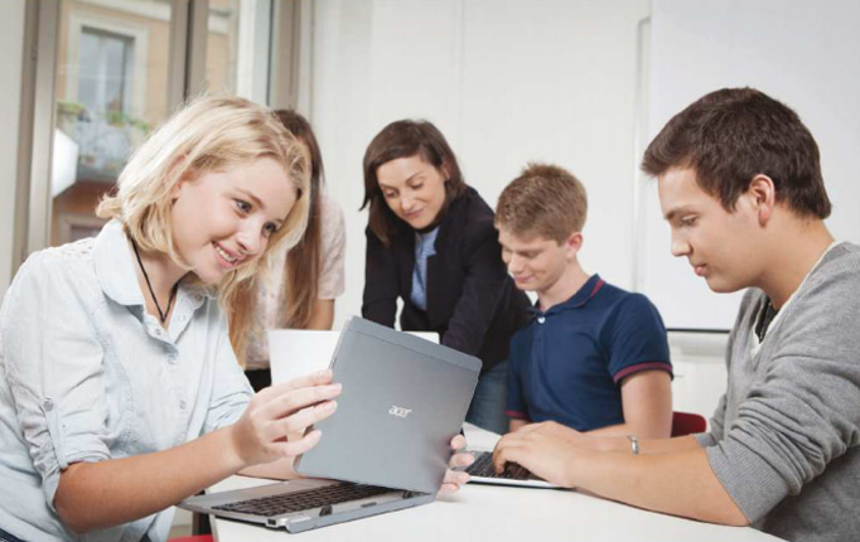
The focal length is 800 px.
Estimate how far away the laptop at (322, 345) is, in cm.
143.6
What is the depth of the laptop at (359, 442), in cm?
93.9
